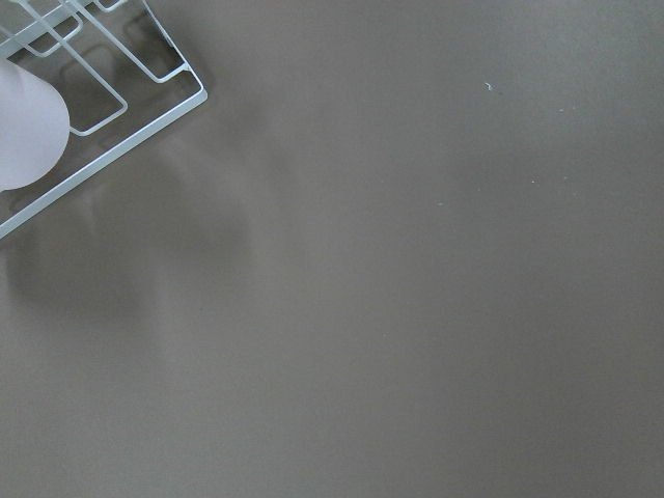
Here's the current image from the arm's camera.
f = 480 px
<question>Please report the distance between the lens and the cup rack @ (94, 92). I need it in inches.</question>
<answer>Approx. 15.3 in</answer>
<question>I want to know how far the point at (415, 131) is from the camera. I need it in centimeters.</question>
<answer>Approx. 38.3 cm</answer>
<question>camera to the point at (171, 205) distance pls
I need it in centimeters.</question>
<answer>Approx. 37.9 cm</answer>
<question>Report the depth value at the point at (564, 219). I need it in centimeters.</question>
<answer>Approx. 37.3 cm</answer>
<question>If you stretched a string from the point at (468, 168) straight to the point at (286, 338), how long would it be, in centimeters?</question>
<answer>Approx. 19.3 cm</answer>
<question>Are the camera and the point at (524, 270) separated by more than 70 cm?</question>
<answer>No</answer>
